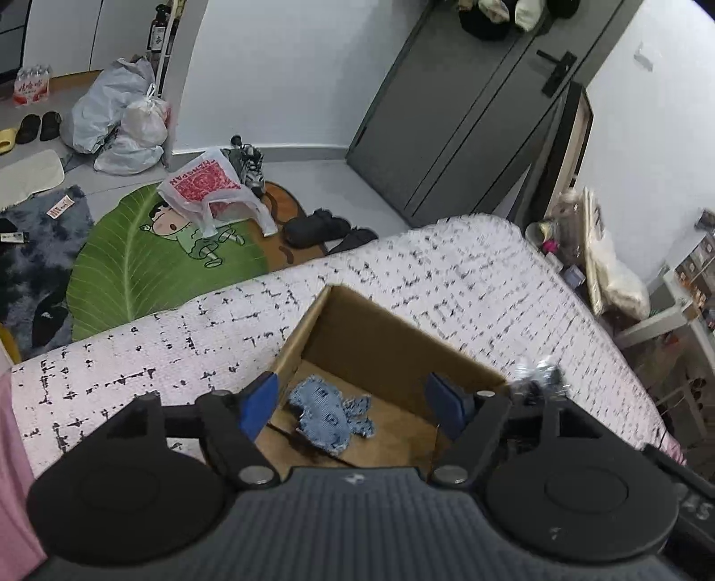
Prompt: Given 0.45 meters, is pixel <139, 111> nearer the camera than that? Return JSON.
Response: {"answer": false}

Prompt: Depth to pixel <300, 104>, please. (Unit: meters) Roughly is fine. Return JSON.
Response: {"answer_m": 1.15}

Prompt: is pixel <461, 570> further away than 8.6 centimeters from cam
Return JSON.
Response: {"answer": false}

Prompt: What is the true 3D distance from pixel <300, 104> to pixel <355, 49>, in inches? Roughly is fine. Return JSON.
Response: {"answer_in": 13}

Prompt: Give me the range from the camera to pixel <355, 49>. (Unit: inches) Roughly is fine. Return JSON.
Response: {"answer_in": 41}

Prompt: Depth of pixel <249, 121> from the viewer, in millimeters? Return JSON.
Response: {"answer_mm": 1071}

